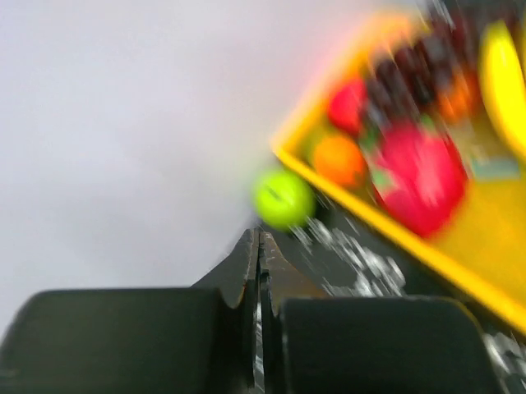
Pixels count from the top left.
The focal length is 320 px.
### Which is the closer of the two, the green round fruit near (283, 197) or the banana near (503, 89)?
The closer one is the banana.

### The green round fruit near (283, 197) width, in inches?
That'd be about 3.4 in.

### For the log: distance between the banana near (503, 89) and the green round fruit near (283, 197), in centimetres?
About 25.0 cm, straight-line.

